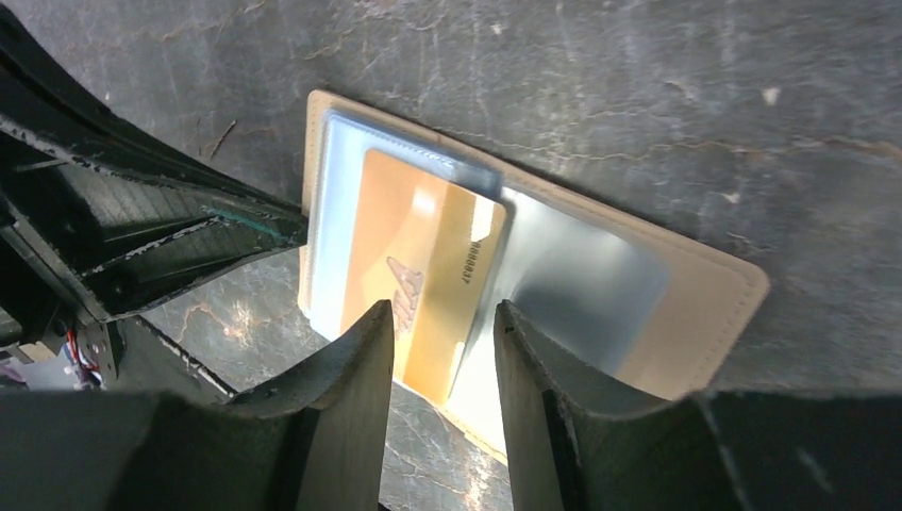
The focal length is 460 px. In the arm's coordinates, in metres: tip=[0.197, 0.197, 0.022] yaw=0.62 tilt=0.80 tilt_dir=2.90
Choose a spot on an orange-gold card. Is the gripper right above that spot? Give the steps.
Orange-gold card: pixel (427, 226)
Going straight down, the gripper lands at: (456, 300)
Offset right in the image ≈ -0.011 m
Offset up in the image ≈ 0.025 m
Image right, in the arm's axes = (cos(yaw), sin(yaw)) = (cos(0.62), sin(0.62)) = (0.814, 0.581)
Image up, in the arm's axes = (-sin(yaw), cos(yaw)) = (-0.581, 0.814)
Move = offset right · image right + offset up · image up = -0.011 · (0.814, 0.581) + 0.025 · (-0.581, 0.814) = (-0.023, 0.014) m
New position = tip + move = (0.197, 0.197) + (-0.023, 0.014) = (0.174, 0.211) m
Length of the move = √((-0.023)² + 0.014²) = 0.027 m
Lined up (within 0.02 m)? 0.027 ≥ 0.02, so no
